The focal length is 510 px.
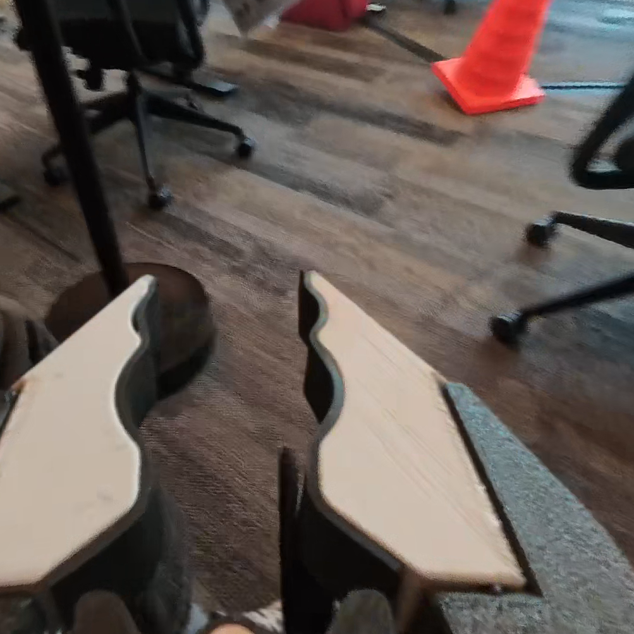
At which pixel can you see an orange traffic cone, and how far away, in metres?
(511, 13), 1.784 metres

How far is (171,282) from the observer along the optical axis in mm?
1140

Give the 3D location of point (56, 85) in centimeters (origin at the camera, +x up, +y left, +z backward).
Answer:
(33.6, 38.4, -70.0)

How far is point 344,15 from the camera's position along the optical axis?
255.7cm

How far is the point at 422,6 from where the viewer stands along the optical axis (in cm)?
291.0

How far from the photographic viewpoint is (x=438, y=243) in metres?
1.419

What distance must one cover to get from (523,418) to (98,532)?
1.066 metres

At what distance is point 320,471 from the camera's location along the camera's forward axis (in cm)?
7.7

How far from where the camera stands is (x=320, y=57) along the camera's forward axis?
2.374m

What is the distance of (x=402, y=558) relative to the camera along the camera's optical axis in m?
0.066

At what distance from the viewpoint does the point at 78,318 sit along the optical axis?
1.043 meters

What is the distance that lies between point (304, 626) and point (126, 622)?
2.406 feet

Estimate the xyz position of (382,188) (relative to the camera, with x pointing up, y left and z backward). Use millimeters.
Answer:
(382, -175, -1601)
